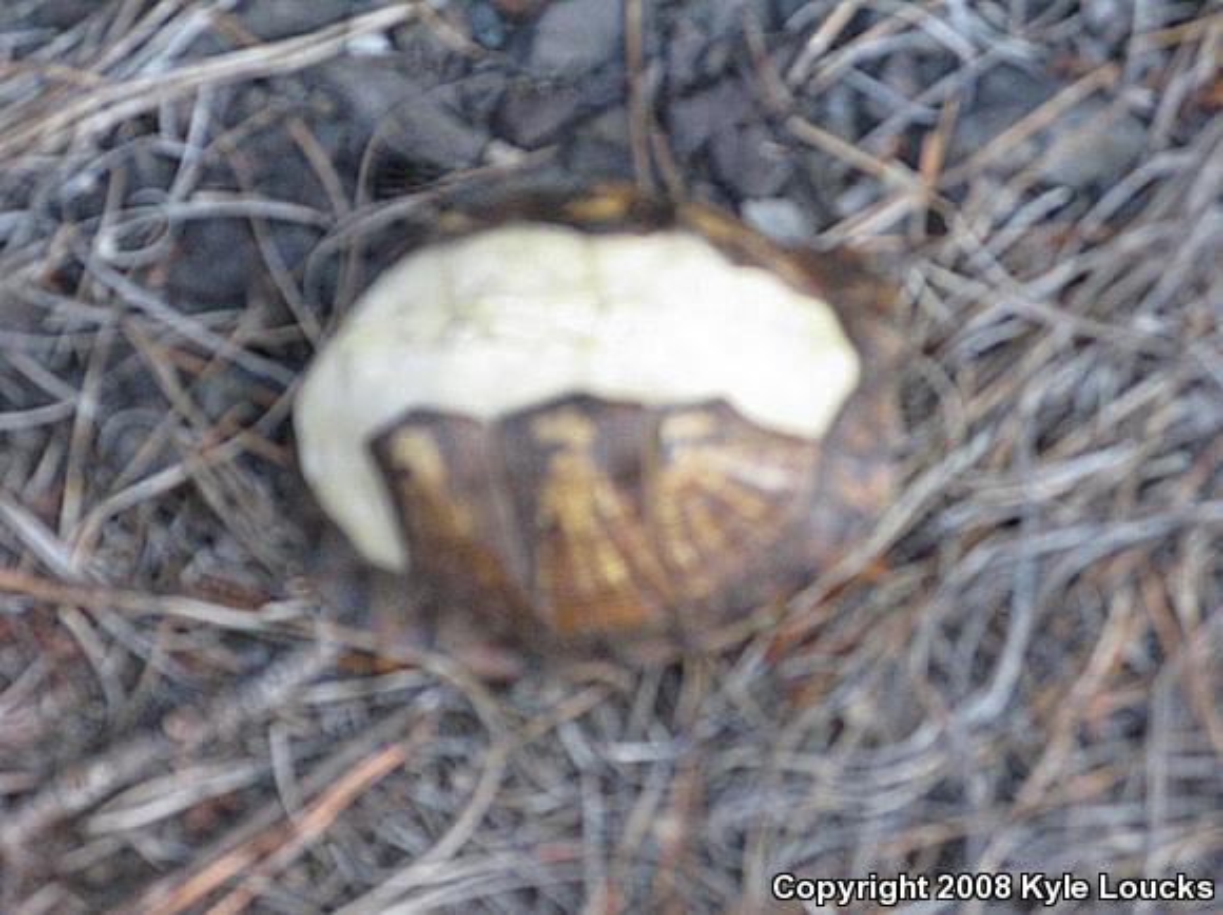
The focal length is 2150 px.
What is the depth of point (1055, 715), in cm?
47.7
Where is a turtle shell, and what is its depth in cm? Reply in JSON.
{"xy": [604, 416], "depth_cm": 43.5}
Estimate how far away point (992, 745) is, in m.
0.477
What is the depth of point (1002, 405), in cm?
48.1
